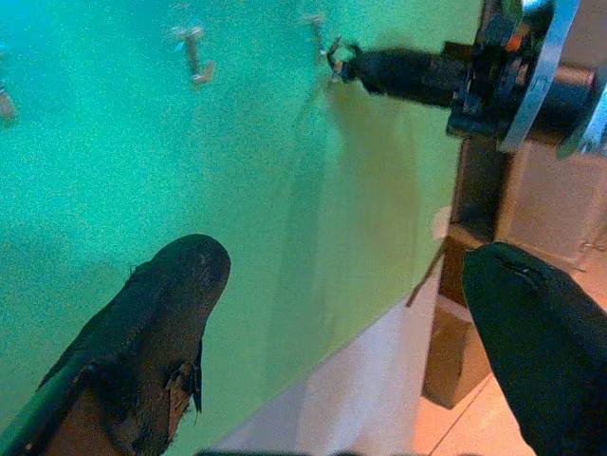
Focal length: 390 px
<question>How far apart, point to point, are the surface at (300,98) and the surface at (226,47) (meters)?</question>
<answer>Roughly 0.060m.</answer>
<question>Tell me whether the surface at (101,354) is closer to the camera than the surface at (462,132). Return a boolean.</question>
<answer>True</answer>
<question>Looking at this photo, is the surface at (226,47) or the surface at (300,98) farther from where the picture was taken?</question>
<answer>The surface at (300,98).</answer>
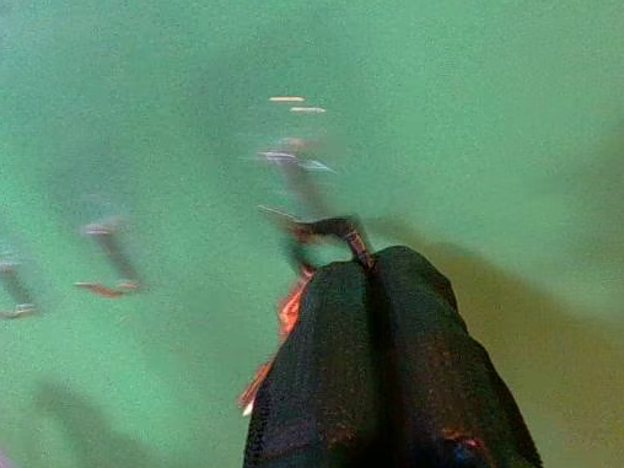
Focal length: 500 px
<question>How far apart, point to point, are the surface at (382,100) and the surface at (329,173) (meters)?</question>
<answer>Roughly 0.019m.</answer>
<question>Tell me whether the surface at (136,248) is closer to the camera than the surface at (269,386). Return a boolean.</question>
<answer>False</answer>
<question>Looking at this photo, is the surface at (382,100) or the surface at (269,410) farther from where the picture was taken?</question>
<answer>The surface at (382,100).</answer>
